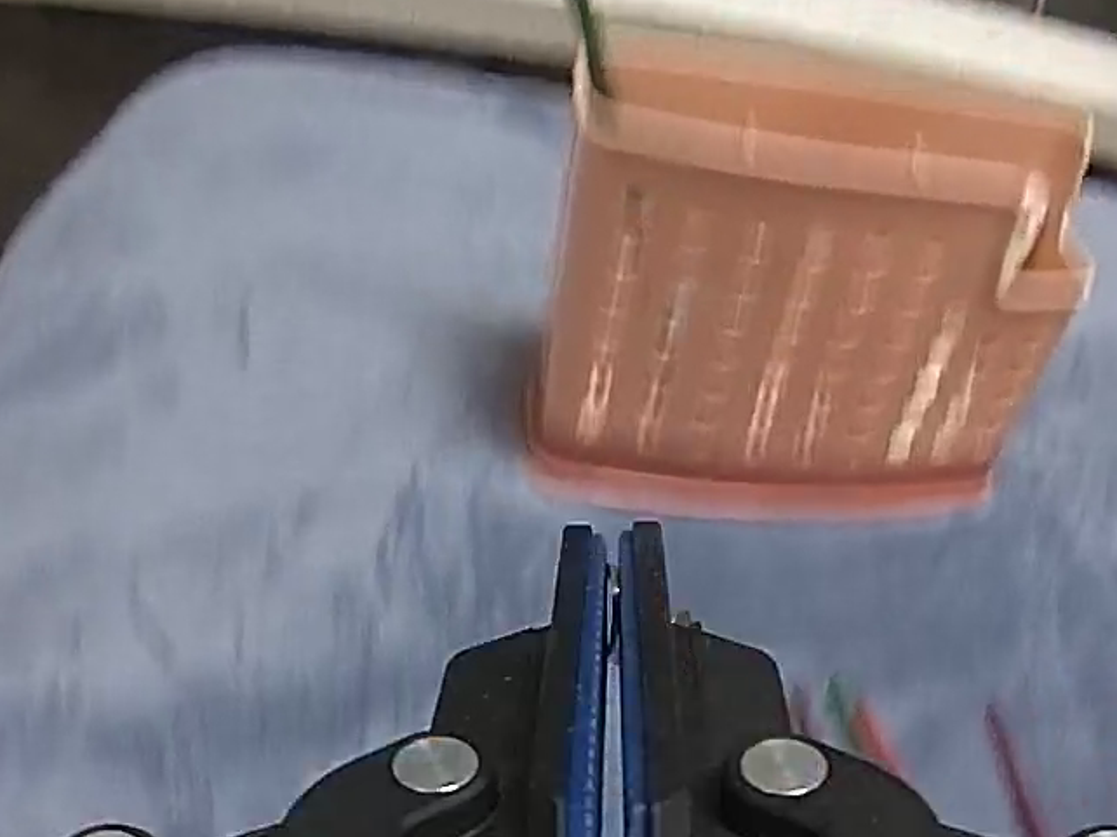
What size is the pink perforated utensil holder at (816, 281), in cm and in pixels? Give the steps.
Physical span ≈ 16.4 cm
Edges: (784, 512), (849, 61)
Span in pixels = √((849 - 784)² + (512 - 61)²) = 456 px
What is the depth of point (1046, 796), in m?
0.295
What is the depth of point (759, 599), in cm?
34.9
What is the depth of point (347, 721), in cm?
28.6
